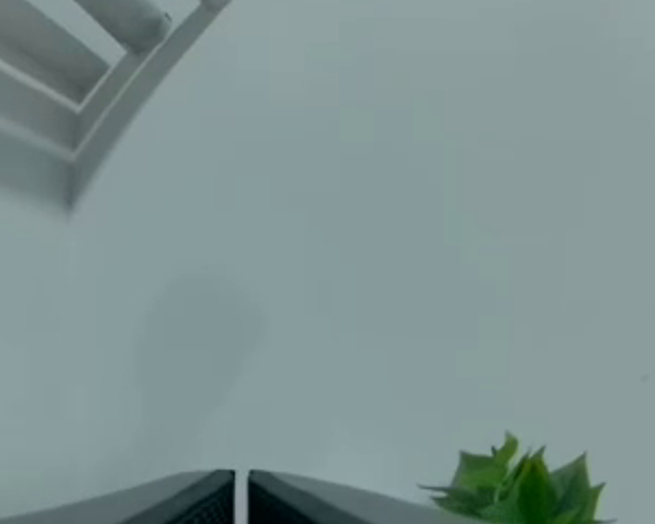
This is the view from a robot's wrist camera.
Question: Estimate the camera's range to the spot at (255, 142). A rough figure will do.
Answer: 0.54 m, roughly.

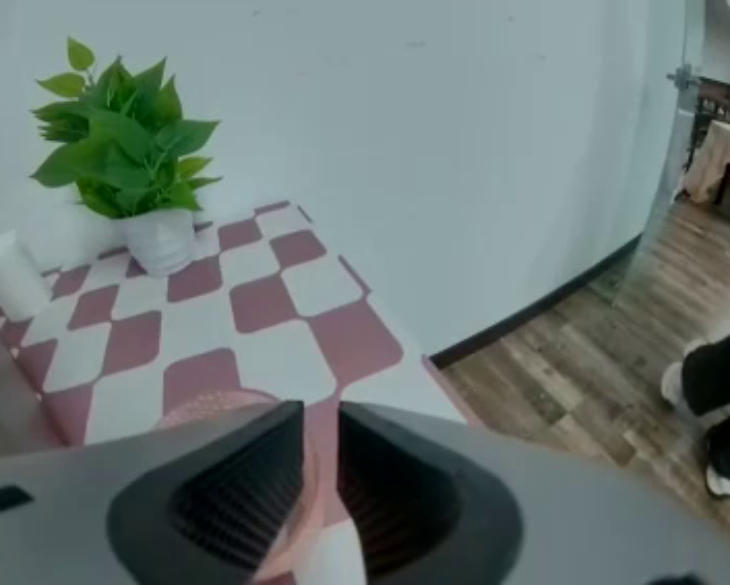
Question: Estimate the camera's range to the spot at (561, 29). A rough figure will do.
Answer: 0.57 m, roughly.

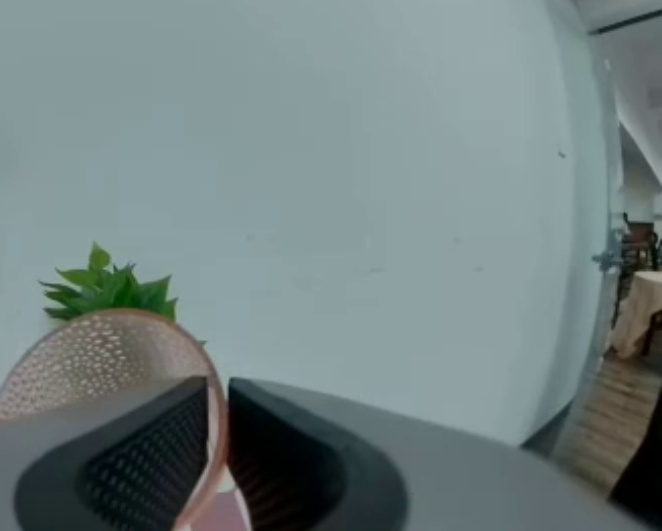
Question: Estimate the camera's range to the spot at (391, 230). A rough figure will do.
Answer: 0.67 m, roughly.

